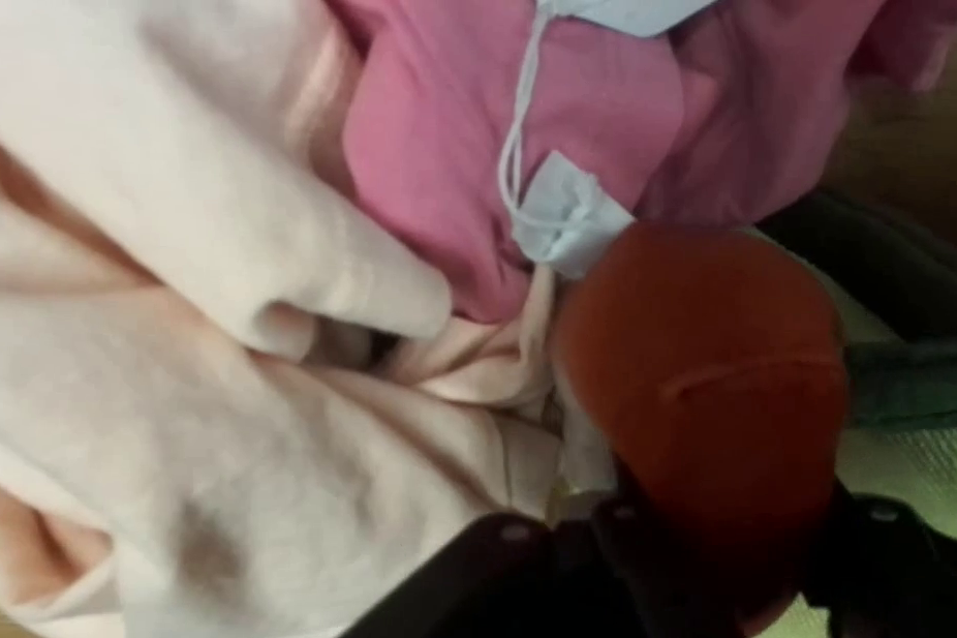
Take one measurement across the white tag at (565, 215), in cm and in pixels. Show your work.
Physical size ≈ 1.9 cm
Edge pixels: (527, 257), (596, 182)
Apparent size = √((596 - 527)² + (257 - 182)²) = 102 px
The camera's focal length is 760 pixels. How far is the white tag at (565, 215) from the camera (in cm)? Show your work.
Distance from the camera = focal length × physical size / apparent size = 760 × 1.9 / 102 = 14.2 cm
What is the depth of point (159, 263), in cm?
11.1
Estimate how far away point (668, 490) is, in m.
0.121
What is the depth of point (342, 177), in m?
0.131
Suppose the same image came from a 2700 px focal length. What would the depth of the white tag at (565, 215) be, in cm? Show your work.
Distance from the camera = focal length × physical size / apparent size = 2700 × 1.9 / 102 = 50.3 cm
